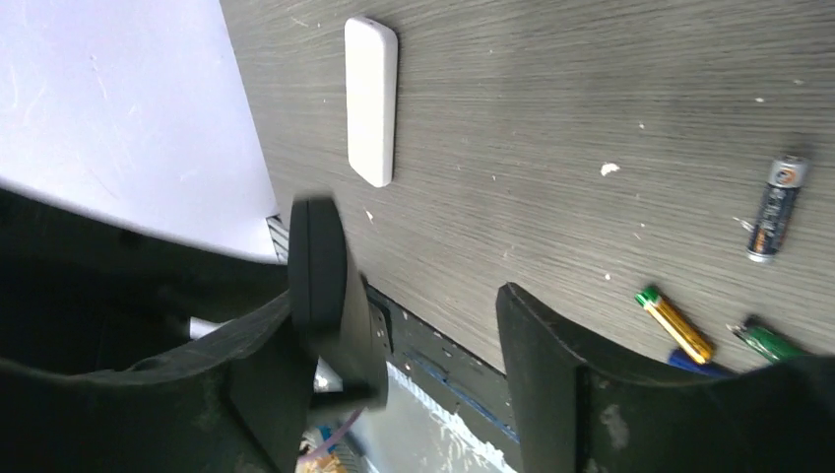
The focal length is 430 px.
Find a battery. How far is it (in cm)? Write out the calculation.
Pixel: (790, 167)
Edge pixels: (758, 261), (793, 155)
Span in the image = sqrt((793 - 758)^2 + (261 - 155)^2) = 112 px
Actual span: about 4.5 cm
Depth = focal length * actual span / span in the image = 430 * 4.5 / 112 = 17.3 cm
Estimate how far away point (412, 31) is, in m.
0.301
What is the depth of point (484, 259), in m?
0.329
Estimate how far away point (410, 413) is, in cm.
56.6
